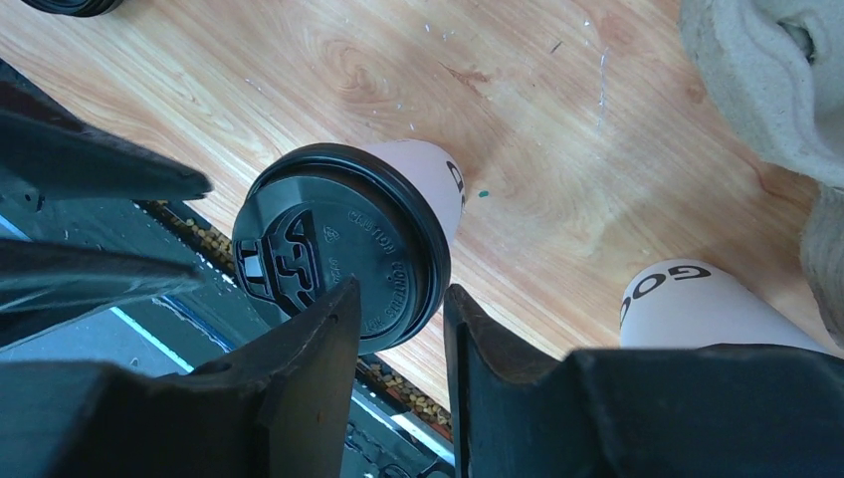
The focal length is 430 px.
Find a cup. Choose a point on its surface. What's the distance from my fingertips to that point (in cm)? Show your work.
Where the fingertips would meet: pixel (400, 288), depth ≈ 14.9 cm
Cup: pixel (352, 209), depth ≈ 14.8 cm
Forward = object depth - fingertip depth = 14.8 - 14.9 = -0.1 cm
Right of the fingertips ≈ -1.7 cm
Down from the fingertips ≈ -2.7 cm
Total distance = sqrt(forward^2 + right^2 + down^2) = sqrt((-0.1)^2 + (-1.7)^2 + (-2.7)^2) = 3.2 cm
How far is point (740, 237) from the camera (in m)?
0.23
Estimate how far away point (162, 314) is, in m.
0.38
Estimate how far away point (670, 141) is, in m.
0.22
